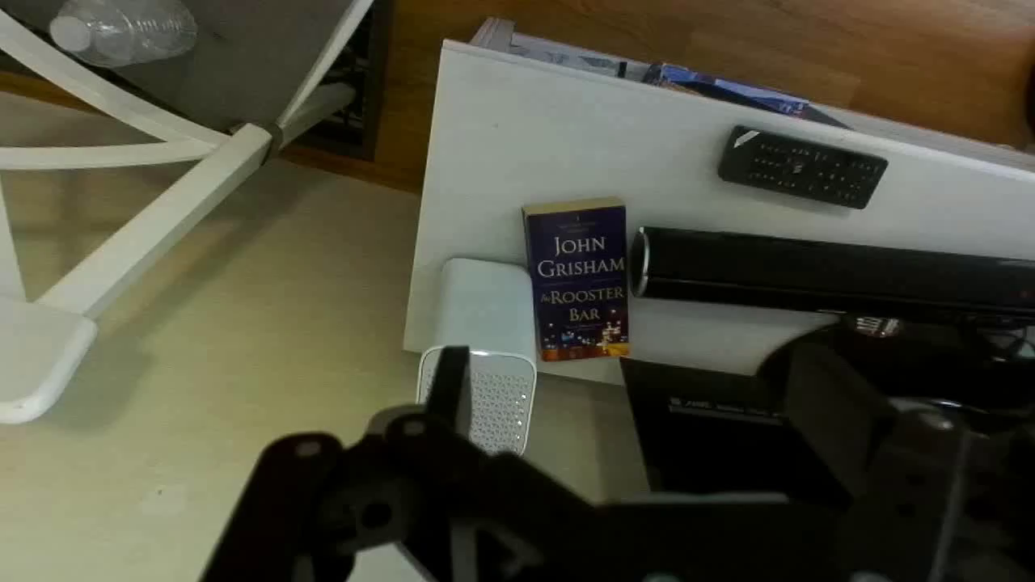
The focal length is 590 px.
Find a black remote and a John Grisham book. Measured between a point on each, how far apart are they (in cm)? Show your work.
Black remote: pixel (802, 167), depth ~ 60.0 cm
John Grisham book: pixel (578, 279), depth ~ 66.9 cm
Gap in the image plane ~ 24.6 cm
Depth gap = 66.9 - 60.0 = 6.9 cm
Straight-line distance = sqrt(gap in the image plane**2 + depth gap**2) = sqrt(24.6**2 + 6.9**2) = 25.5 cm
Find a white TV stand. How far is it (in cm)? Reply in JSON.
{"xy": [500, 121], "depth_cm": 60.0}
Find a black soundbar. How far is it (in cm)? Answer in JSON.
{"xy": [833, 271], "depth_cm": 61.8}
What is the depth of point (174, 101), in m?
0.800
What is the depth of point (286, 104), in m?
0.798
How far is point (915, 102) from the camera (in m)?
1.203
